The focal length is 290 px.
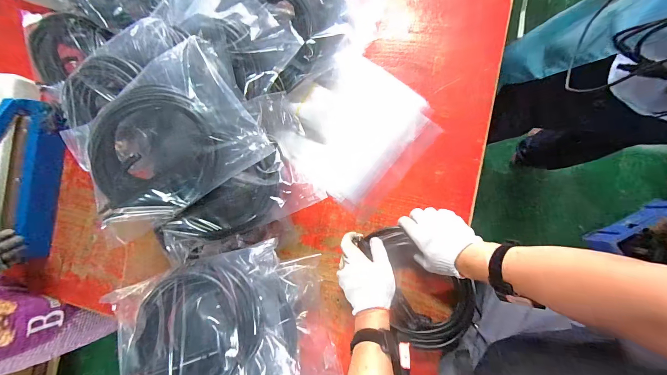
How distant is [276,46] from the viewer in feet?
1.75

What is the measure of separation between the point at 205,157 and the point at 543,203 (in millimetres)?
1373

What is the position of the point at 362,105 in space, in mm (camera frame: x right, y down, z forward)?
(64, -183, 650)

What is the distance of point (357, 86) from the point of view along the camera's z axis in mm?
650

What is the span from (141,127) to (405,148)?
0.53 m

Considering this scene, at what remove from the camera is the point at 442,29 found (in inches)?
25.18

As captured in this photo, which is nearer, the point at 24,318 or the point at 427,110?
the point at 427,110

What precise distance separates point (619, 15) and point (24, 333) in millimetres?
1377

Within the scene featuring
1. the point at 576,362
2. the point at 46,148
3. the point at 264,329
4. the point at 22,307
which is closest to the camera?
the point at 576,362

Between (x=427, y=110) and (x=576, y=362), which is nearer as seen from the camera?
(x=576, y=362)

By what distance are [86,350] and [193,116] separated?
176.2 cm

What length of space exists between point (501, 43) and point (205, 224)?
0.71 m

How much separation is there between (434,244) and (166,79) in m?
0.56

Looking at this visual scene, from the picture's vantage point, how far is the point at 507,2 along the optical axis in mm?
617

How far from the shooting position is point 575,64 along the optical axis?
588mm

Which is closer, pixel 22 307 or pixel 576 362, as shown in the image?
pixel 576 362

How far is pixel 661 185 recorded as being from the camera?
1.10 metres

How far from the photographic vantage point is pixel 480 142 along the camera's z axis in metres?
0.61

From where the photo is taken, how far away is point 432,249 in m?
0.52

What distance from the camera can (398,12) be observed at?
656mm

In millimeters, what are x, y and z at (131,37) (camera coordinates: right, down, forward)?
(-380, -283, 547)

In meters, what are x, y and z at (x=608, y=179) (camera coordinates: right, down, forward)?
(1.129, -0.034, 1.194)

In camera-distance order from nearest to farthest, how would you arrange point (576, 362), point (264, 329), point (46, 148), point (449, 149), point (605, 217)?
point (576, 362) < point (264, 329) < point (449, 149) < point (46, 148) < point (605, 217)
